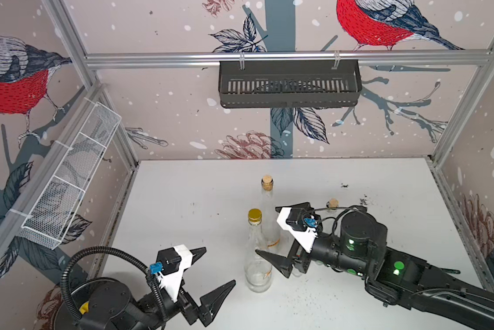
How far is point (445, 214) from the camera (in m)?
1.080
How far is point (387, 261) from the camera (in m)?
0.545
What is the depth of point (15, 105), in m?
0.725
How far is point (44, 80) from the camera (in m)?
0.814
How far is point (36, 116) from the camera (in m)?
0.778
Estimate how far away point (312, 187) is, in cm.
119.1
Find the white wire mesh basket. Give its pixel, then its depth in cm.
(45, 226), 72.8 cm
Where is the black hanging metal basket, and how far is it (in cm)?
(242, 84), 95.2 cm
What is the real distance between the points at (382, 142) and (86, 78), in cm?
102.9
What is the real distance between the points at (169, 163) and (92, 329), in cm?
86.2
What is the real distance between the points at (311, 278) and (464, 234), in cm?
55.5
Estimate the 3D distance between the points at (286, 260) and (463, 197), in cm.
84.6
